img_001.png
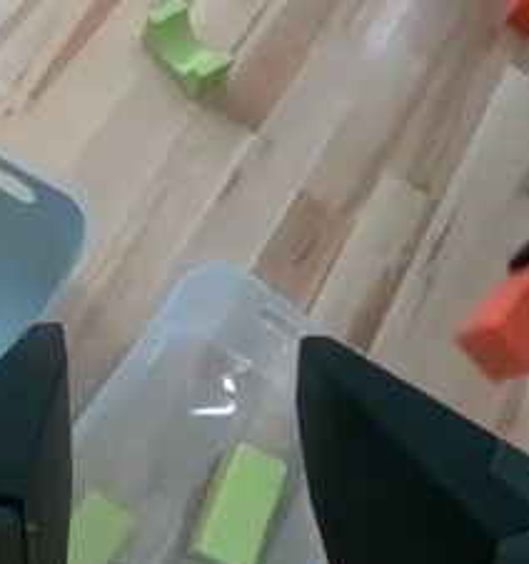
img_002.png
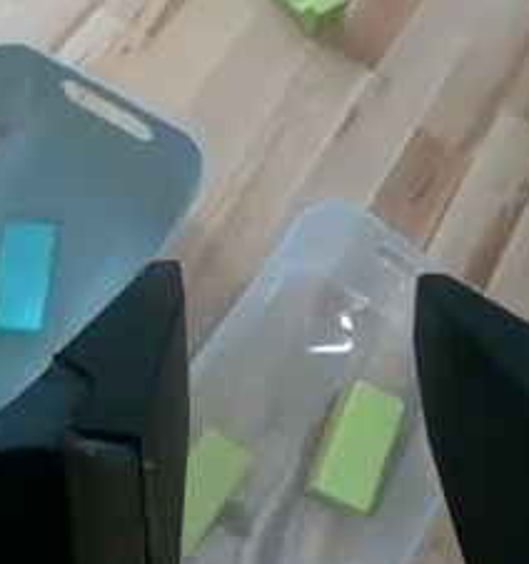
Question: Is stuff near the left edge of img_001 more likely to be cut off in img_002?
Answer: No

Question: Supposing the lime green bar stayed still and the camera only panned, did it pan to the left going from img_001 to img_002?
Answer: Yes

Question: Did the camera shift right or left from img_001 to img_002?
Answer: Left

